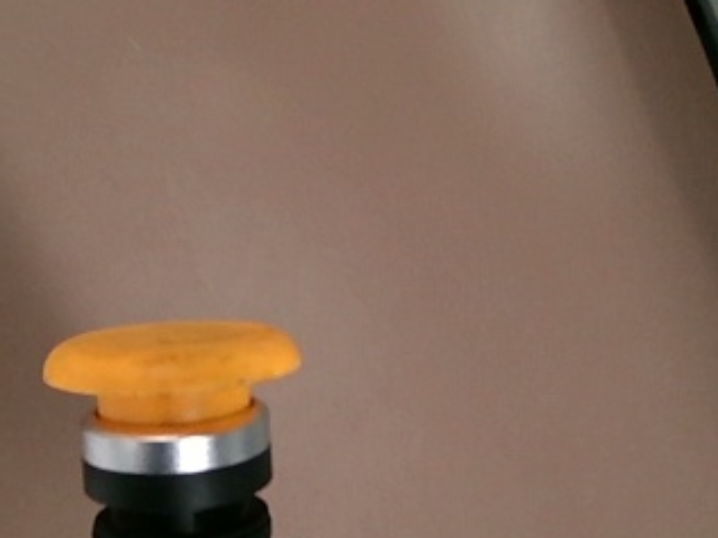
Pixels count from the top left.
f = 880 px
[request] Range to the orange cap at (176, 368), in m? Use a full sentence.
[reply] Seen from the camera, the orange cap at (176, 368) lies at a depth of 0.13 meters.
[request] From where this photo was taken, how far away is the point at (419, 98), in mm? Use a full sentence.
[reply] Measured from the camera, the point at (419, 98) is 460 millimeters away.
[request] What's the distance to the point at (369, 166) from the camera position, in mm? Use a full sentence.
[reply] Relative to the camera, the point at (369, 166) sits at a depth of 452 millimeters.
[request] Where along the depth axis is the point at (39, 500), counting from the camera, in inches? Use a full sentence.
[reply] The point at (39, 500) appears at a camera distance of 16 inches.
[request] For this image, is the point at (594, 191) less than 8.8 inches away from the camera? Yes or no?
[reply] No.
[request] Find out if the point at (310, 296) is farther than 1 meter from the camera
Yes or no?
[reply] No.
